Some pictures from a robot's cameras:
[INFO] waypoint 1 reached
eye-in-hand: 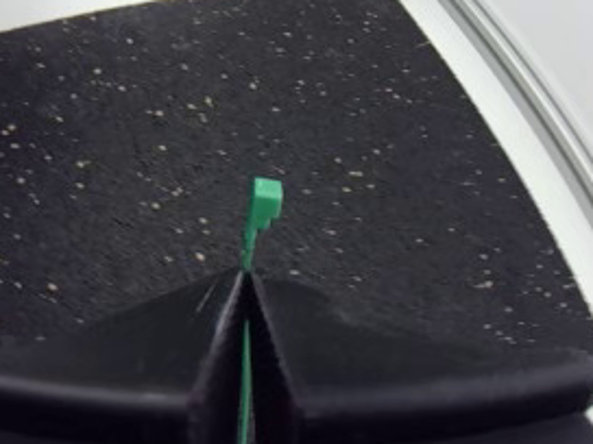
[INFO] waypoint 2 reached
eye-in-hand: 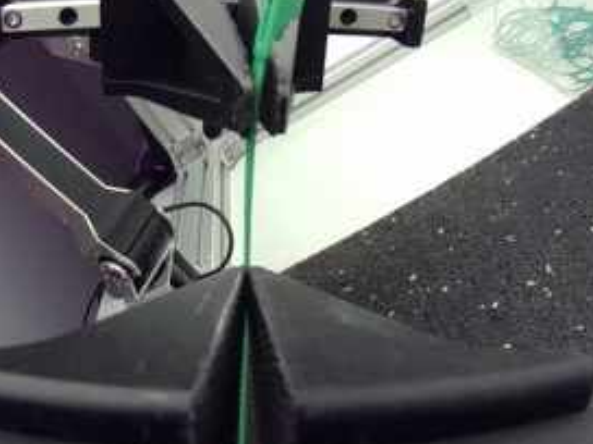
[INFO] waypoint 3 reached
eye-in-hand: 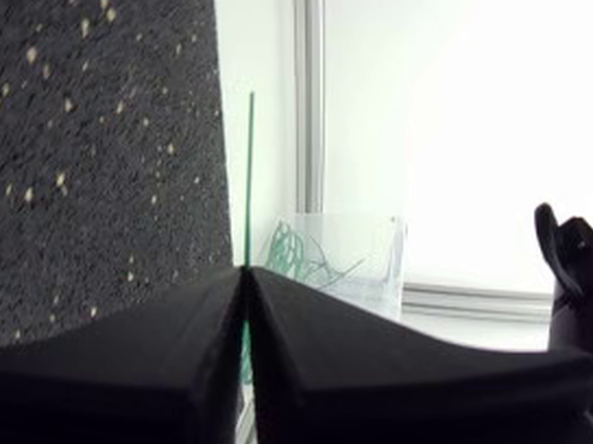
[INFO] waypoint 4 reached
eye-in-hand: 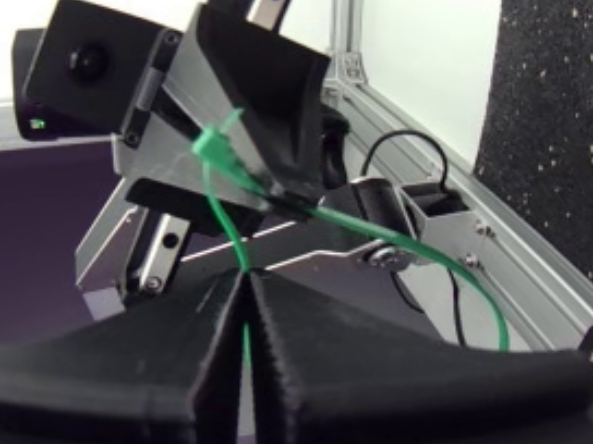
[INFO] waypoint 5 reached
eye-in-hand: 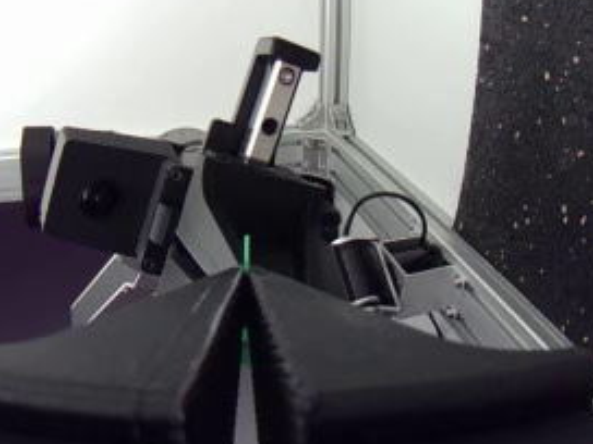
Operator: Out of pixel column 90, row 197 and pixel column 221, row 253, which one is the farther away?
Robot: It's pixel column 90, row 197.
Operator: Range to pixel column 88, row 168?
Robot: Pixel column 88, row 168 sits about 18.7 cm away.
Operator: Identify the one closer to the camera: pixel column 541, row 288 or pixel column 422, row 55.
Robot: Looks like pixel column 541, row 288.
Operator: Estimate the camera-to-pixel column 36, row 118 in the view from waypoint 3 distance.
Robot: That's 17.5 cm.
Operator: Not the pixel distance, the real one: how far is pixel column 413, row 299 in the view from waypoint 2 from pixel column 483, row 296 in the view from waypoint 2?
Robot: The distance is about 6.2 cm.
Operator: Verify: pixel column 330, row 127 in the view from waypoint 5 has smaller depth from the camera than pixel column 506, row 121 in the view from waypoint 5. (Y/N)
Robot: N
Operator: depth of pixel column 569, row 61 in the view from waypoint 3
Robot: Looks like 66.7 cm.
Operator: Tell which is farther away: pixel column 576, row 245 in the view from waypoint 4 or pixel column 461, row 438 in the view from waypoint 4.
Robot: Pixel column 576, row 245 in the view from waypoint 4, I'd say.
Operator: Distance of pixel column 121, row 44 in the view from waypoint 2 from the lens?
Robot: 14.3 cm, roughly.
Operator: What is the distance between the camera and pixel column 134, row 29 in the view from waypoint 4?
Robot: Its depth is about 17.2 cm.
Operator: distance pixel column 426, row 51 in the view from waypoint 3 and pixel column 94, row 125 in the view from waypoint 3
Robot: It's about 60.9 cm.
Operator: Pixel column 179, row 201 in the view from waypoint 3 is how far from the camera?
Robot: 33.0 cm, roughly.
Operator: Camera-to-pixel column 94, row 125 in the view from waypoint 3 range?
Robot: The camera is 21.7 cm from pixel column 94, row 125 in the view from waypoint 3.
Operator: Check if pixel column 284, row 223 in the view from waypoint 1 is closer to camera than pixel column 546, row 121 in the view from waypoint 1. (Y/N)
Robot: Y
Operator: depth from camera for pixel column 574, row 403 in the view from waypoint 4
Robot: Around 4.3 cm.
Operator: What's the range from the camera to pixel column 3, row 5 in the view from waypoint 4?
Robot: That's 61.3 cm.
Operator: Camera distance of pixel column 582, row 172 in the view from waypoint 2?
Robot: Somewhere near 38.8 cm.
